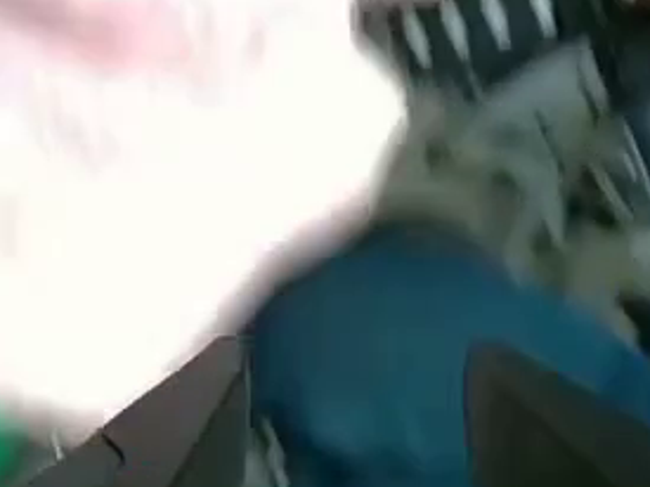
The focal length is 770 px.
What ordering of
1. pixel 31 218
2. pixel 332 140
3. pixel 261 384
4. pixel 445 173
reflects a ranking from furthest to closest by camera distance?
pixel 445 173, pixel 261 384, pixel 332 140, pixel 31 218

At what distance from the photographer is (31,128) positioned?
0.273 meters

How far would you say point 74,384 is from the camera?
278 mm

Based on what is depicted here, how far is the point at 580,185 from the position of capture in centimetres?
240.8

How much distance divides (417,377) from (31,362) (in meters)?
0.443

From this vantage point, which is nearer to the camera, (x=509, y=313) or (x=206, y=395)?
(x=206, y=395)

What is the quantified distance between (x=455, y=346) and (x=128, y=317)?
44.0 centimetres

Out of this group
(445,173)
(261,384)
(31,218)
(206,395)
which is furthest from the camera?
(445,173)

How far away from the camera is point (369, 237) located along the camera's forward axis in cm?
75.2

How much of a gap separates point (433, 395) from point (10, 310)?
467mm

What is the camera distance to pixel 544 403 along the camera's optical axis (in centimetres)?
8.4

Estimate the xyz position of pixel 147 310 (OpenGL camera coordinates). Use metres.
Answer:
(-0.071, -0.027, -0.299)

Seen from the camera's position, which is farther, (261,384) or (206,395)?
(261,384)

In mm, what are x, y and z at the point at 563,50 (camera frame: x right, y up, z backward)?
(223, 182, -740)

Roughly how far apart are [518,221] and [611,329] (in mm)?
1685

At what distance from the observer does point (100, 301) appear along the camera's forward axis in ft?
0.936

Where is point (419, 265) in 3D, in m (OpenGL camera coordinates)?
(0.086, -0.021, -0.722)

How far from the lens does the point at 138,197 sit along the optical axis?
299 millimetres

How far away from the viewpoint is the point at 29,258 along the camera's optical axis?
0.875 feet

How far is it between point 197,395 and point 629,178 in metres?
2.007

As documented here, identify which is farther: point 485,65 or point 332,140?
point 485,65

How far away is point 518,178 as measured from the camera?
2.384 meters

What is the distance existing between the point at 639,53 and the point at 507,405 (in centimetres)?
72.7
